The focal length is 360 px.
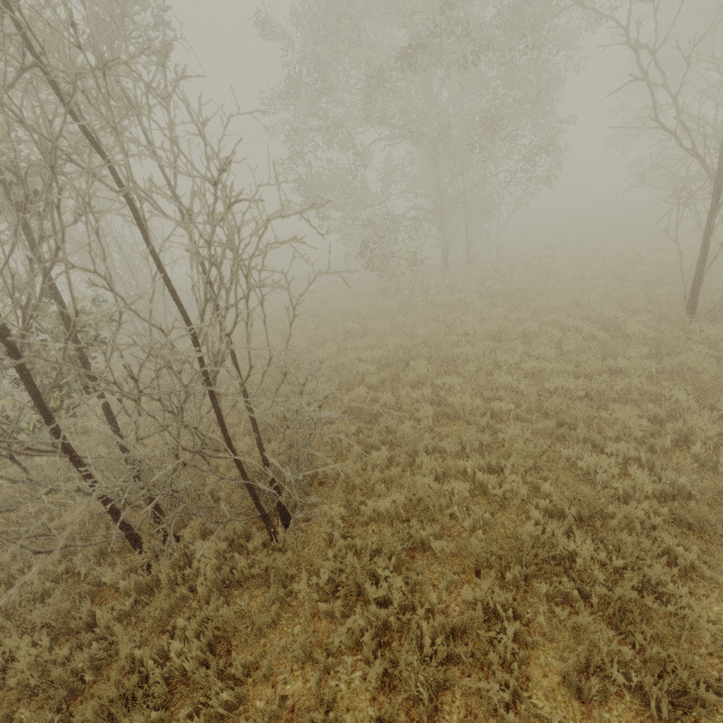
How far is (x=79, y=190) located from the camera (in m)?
4.65

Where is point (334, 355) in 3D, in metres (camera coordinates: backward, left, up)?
(-12.20, 0.90, 0.21)

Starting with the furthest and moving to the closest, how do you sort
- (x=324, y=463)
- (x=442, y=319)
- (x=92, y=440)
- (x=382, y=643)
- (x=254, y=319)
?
(x=254, y=319), (x=442, y=319), (x=92, y=440), (x=324, y=463), (x=382, y=643)

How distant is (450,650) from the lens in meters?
3.75

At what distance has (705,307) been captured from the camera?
8891mm

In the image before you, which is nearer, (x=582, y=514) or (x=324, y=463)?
(x=582, y=514)

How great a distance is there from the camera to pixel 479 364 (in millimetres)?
9078

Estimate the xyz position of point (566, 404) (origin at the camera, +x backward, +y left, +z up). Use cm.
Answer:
(-706, -401, -85)

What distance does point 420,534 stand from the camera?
498cm

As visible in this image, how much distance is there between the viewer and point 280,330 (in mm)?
13977

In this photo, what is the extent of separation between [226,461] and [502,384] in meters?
5.96

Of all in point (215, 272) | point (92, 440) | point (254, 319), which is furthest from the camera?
point (215, 272)

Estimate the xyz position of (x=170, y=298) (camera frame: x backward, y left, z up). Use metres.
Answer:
(-15.99, 8.47, 2.77)

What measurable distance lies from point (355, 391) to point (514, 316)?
17.8 ft

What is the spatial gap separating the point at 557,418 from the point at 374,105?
11.7 m

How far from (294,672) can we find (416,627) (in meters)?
1.44

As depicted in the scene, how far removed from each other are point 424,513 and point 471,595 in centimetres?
129

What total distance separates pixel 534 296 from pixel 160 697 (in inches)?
531

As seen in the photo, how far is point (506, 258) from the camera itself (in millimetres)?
17984

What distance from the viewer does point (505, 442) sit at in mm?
6031

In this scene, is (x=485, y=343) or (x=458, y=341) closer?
(x=485, y=343)

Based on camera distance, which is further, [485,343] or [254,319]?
[254,319]

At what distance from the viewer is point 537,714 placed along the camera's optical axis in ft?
10.7
